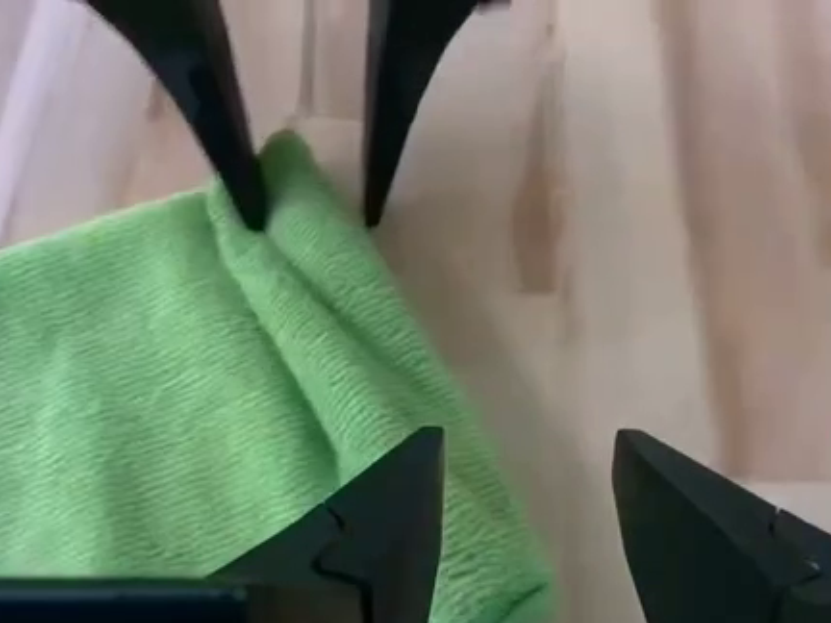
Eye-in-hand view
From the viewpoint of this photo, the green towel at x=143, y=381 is 6.8 inches away.
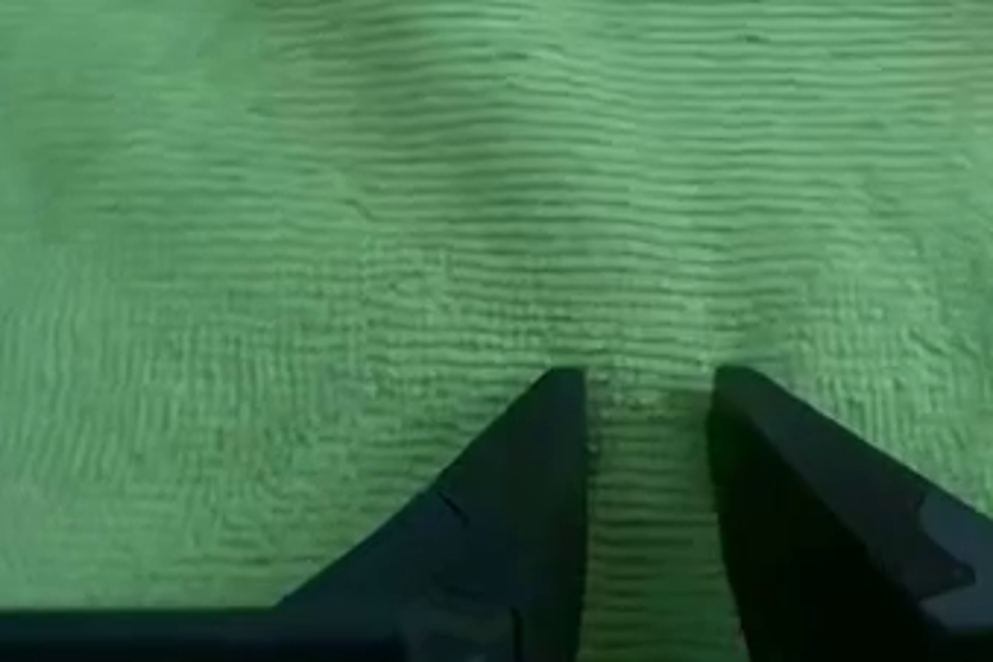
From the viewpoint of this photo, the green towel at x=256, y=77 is 4.9 inches away.
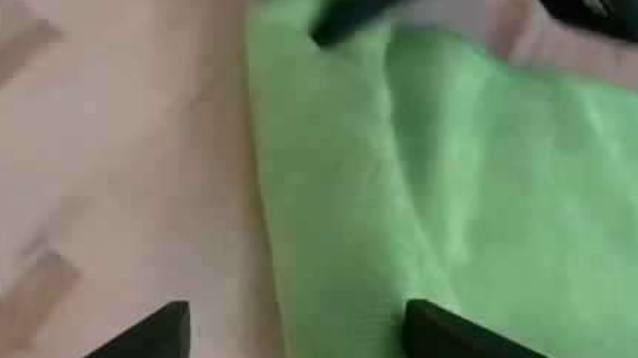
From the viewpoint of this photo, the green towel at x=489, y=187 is 7.2 inches away.
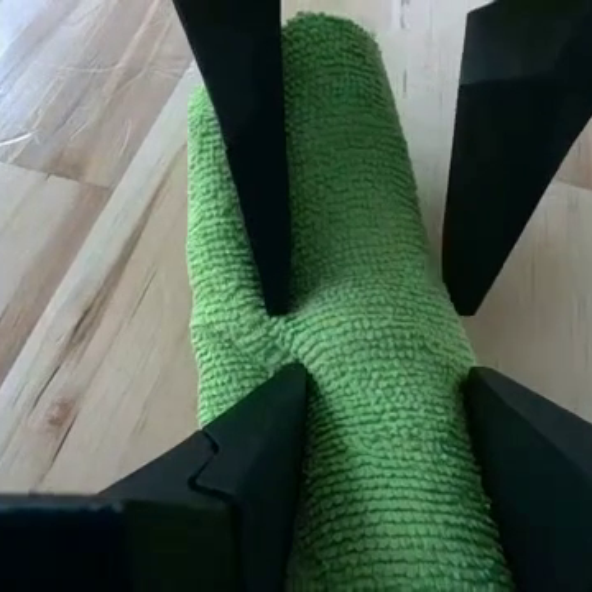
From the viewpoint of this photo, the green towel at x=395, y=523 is 3.4 inches away.
